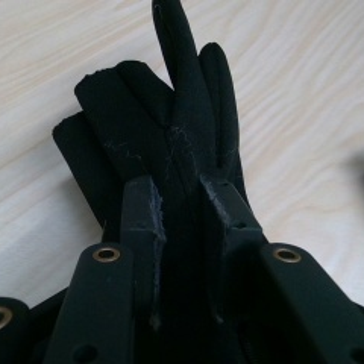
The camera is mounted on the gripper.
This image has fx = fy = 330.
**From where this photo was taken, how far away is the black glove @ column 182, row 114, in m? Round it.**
It's roughly 0.11 meters from the lens.

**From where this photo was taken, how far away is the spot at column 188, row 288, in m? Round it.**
It's roughly 0.09 meters from the lens.

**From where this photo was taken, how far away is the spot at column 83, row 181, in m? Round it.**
It's roughly 0.12 meters from the lens.

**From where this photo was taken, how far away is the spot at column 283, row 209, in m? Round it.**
It's roughly 0.18 meters from the lens.

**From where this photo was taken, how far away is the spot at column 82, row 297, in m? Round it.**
It's roughly 0.06 meters from the lens.

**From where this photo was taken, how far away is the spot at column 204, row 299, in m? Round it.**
It's roughly 0.09 meters from the lens.

